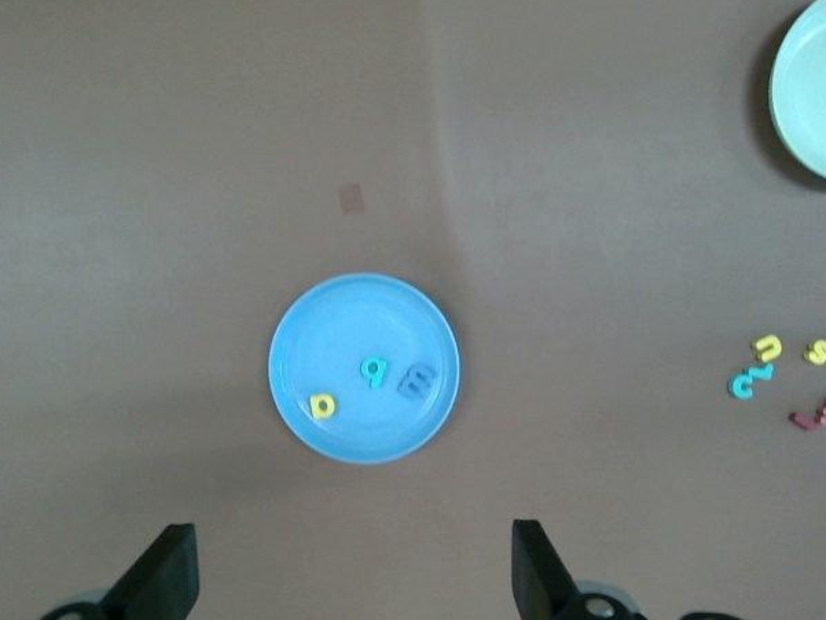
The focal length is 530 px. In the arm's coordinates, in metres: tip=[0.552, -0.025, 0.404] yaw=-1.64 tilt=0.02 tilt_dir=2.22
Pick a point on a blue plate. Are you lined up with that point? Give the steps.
Blue plate: pixel (363, 351)
Going straight down, the gripper lands at: (387, 350)
Error right in the image ≈ -0.025 m
Error up in the image ≈ -0.001 m
Image right, in the arm's axes = (cos(yaw), sin(yaw)) = (cos(-1.64), sin(-1.64)) = (-0.069, -0.998)
Image up, in the arm's axes = (-sin(yaw), cos(yaw)) = (0.998, -0.069)
Move = error right * image right + error up * image up = -0.025 * (-0.069, -0.998) + (-0.001) * (0.998, -0.069) = (0.001, 0.025) m
New position = tip + move = (0.552, -0.025) + (0.001, 0.025) = (0.553, 0.000) m
Distance to move = sqrt(0.001^2 + 0.025^2) = 0.025 m
Lined up (within 0.02 m)? 0.025 >= 0.02, so no
